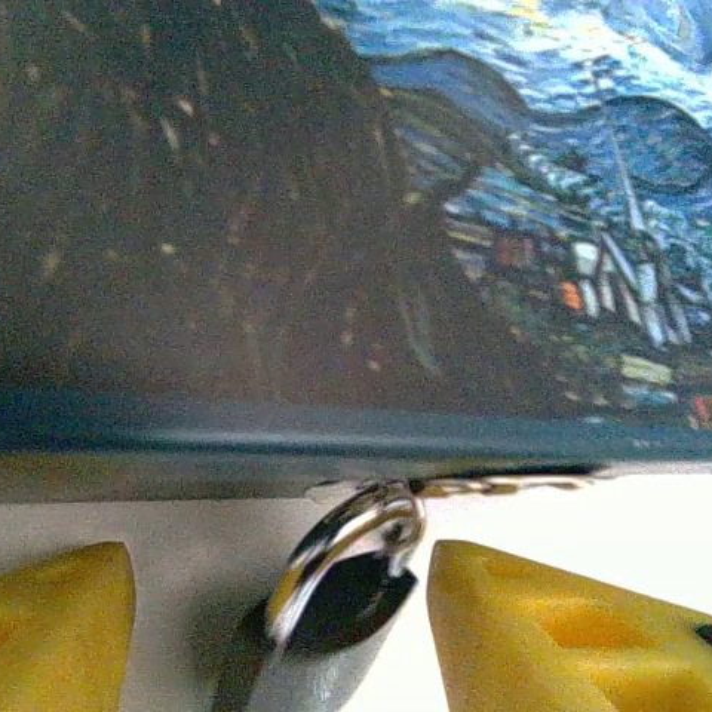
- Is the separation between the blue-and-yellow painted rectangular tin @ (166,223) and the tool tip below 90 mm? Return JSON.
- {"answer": true}
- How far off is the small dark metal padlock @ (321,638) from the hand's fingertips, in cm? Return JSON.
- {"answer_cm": 1.3}
